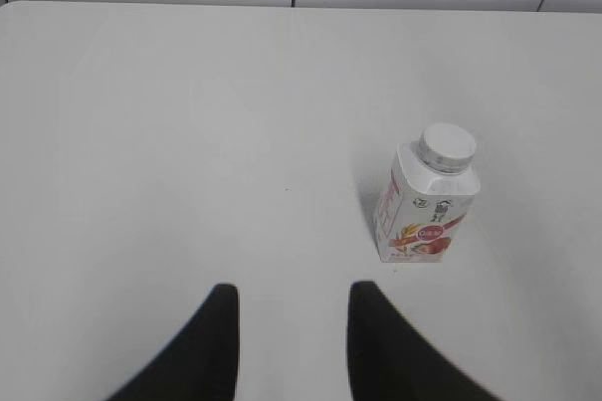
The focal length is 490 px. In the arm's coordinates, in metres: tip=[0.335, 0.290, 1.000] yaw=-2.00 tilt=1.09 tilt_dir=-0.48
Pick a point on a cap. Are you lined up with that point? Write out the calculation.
Cap: pixel (448, 144)
Spot straight below the gripper: below the picture
Gap right in the picture ≈ 0.122 m
Gap up in the picture ≈ 0.189 m
Picture right, in the arm's axes = (cos(yaw), sin(yaw)) = (cos(-2.00), sin(-2.00)) = (-0.416, -0.909)
Picture up, in the arm's axes = (-sin(yaw), cos(yaw)) = (0.909, -0.416)
Move = gap right × picture right + gap up × picture up = 0.122 × (-0.416, -0.909) + 0.189 × (0.909, -0.416) = (0.121, -0.190) m
Target = tip + move = (0.335, 0.290) + (0.121, -0.190) = (0.456, 0.100) m
Distance to move = √(0.121² + (-0.190)²) = 0.225 m
Lined up (within 0.02 m)? 0.225 ≥ 0.02, so no
